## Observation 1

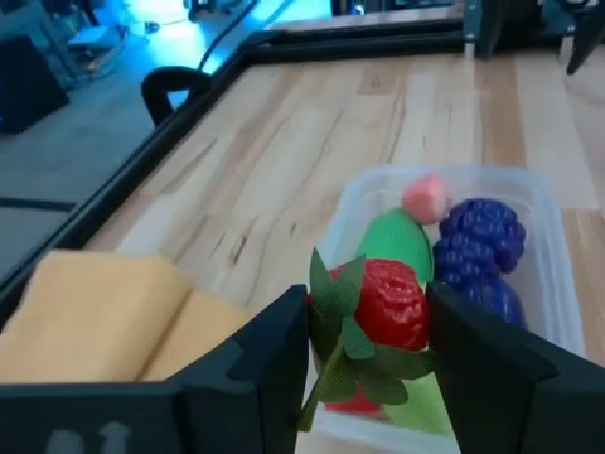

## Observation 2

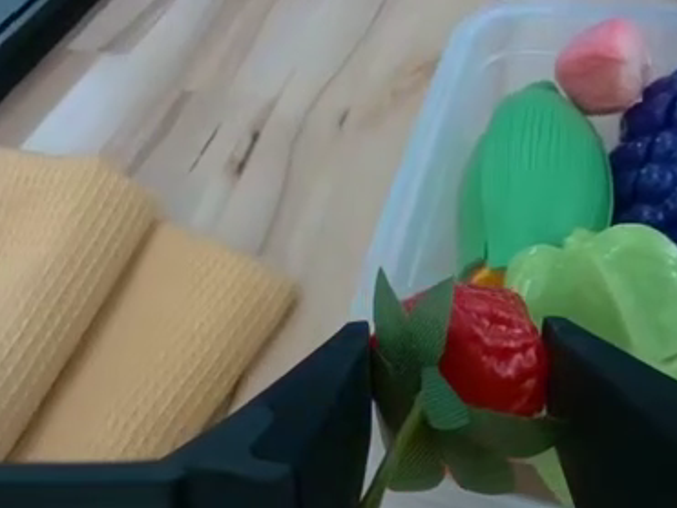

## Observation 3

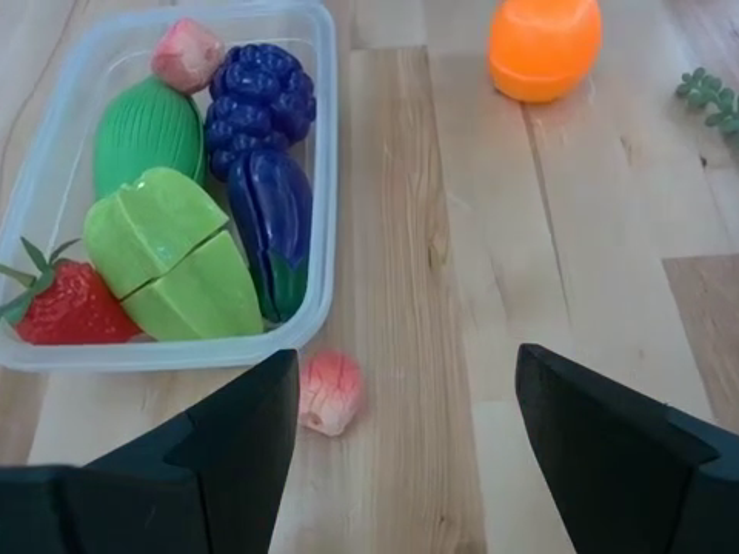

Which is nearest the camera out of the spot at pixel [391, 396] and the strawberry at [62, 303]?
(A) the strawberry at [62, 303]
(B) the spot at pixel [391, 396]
(A)
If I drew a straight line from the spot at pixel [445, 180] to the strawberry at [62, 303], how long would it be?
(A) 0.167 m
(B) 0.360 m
(A)
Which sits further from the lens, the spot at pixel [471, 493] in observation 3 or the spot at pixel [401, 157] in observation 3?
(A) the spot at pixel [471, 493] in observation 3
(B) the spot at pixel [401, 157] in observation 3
(B)
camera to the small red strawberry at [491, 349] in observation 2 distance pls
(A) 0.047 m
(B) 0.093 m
(B)
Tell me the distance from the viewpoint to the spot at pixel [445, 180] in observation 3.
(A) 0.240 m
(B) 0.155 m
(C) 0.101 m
(A)
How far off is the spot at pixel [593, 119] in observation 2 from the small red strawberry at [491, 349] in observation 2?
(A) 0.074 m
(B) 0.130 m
(B)
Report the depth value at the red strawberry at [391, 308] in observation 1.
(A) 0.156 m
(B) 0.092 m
(B)
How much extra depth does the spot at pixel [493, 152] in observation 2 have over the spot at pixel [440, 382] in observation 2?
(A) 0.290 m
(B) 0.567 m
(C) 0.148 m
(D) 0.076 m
(D)
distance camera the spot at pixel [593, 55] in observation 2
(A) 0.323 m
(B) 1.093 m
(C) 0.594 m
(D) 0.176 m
(D)
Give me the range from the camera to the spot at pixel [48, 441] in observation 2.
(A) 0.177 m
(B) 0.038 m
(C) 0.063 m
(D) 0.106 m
(A)
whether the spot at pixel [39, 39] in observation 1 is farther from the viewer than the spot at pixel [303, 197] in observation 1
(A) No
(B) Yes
(B)
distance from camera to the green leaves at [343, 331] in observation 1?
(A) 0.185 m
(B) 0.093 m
(B)
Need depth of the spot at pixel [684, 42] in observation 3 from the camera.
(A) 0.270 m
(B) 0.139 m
(A)
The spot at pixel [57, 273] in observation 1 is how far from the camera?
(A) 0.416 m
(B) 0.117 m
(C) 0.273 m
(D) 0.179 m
(C)
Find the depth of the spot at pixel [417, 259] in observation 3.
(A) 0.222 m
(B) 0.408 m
(A)
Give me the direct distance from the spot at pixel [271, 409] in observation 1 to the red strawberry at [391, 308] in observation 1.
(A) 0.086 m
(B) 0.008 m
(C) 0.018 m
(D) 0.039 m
(D)
